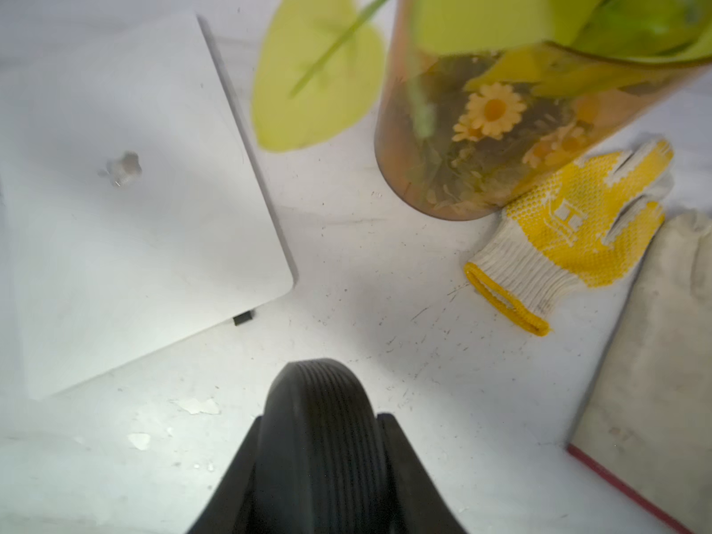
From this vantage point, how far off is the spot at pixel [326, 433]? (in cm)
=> Roughly 6.4 cm.
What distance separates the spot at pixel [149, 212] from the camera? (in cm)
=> Roughly 23.9 cm.
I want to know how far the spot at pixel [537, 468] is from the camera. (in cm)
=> Roughly 24.2 cm.
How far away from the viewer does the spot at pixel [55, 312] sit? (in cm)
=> Roughly 21.5 cm.
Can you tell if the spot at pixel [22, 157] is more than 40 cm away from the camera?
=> No.
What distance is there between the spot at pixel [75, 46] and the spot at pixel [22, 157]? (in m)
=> Roughly 0.135 m.
